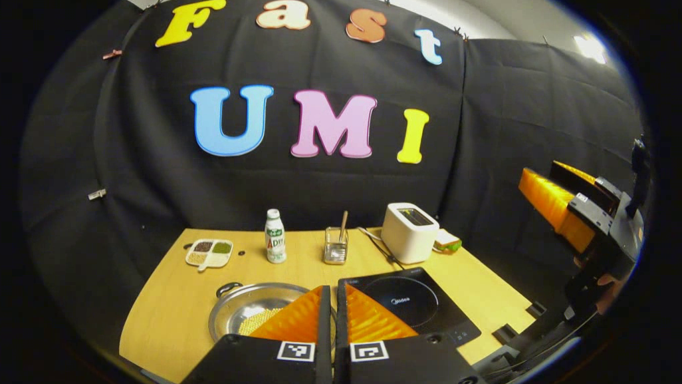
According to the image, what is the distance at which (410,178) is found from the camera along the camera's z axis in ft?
3.439

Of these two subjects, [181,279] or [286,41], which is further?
[286,41]

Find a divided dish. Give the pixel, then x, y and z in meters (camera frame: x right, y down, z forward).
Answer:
(209,253), at (-0.457, 0.250, 0.616)

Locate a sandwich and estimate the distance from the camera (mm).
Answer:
(448, 242), 686 mm

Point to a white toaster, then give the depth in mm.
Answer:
(409, 232), 638 mm

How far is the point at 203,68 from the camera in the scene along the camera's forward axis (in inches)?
22.71

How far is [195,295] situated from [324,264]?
434mm

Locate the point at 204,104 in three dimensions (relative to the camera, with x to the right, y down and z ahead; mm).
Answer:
(-530, -391, 640)

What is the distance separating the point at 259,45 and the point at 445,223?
4.728 ft

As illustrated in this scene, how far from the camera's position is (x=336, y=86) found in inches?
30.59

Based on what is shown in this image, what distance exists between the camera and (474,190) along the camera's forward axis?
1.070 metres

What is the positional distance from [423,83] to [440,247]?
2.788ft

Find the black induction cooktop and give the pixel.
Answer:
[411, 301]

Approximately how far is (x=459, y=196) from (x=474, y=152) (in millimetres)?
311

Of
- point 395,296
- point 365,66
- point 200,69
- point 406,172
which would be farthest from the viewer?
point 406,172

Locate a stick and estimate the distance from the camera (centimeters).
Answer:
[343,223], 74.4 centimeters

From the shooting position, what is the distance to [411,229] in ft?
2.076

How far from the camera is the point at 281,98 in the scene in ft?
2.408

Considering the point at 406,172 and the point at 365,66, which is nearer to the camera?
the point at 365,66

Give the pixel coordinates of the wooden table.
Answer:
(179,304)

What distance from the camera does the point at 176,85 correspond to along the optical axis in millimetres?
563

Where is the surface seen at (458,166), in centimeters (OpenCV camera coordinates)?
(67.3, -16.0, 108.0)

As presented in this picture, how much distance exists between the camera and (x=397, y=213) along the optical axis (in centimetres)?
73.9
